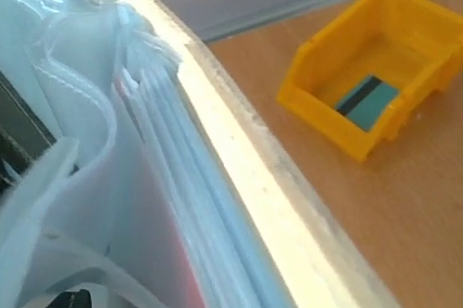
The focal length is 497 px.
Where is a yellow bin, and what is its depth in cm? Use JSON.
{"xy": [380, 65], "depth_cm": 58.2}
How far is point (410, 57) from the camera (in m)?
0.576
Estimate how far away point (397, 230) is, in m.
0.478
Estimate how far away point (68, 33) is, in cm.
8.8
